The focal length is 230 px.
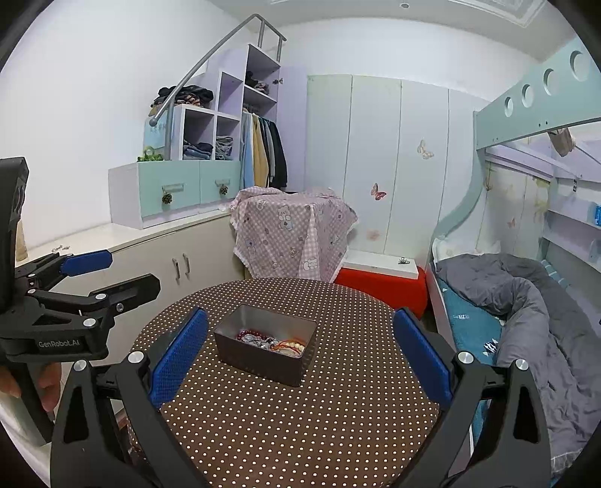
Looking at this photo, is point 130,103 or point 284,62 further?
point 284,62

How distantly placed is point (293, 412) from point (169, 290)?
2.792 feet

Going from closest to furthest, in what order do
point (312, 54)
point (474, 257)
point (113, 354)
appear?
1. point (113, 354)
2. point (474, 257)
3. point (312, 54)

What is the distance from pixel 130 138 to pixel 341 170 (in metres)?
1.485

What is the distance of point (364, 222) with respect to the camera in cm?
176.6

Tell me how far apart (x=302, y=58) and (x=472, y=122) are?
4.888ft

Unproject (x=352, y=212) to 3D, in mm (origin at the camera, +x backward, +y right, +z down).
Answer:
(-1647, 387, -236)

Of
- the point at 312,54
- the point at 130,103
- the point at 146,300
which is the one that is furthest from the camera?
the point at 312,54

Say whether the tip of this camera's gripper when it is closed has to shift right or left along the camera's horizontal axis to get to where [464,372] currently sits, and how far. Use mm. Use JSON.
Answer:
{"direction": "right", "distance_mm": 55}

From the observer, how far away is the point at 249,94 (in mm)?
1383

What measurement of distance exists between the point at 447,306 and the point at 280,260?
3.075 ft

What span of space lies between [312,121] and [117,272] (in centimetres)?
167.9

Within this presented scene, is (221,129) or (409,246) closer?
(221,129)

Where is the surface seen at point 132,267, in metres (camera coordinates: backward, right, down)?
(-0.703, -0.623, 0.085)

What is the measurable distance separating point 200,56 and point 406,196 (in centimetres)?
186.2

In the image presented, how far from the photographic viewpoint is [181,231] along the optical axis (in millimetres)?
933

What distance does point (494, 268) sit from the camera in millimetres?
1064

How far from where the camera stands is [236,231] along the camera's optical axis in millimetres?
1279

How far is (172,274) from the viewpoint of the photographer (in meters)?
0.904

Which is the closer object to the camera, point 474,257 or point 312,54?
point 474,257

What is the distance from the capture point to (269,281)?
617mm

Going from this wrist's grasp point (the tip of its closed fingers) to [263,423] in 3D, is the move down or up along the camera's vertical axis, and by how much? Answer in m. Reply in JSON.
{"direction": "down", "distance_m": 0.192}

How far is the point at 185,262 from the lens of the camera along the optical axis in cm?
97.2

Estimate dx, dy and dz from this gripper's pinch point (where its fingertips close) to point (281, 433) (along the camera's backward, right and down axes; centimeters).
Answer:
(-8.9, -2.3, 19.7)

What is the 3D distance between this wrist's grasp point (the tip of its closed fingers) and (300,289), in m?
0.462

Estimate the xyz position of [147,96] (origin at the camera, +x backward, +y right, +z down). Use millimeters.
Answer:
(-927, -881, -867)

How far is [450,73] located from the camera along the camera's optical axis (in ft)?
3.751
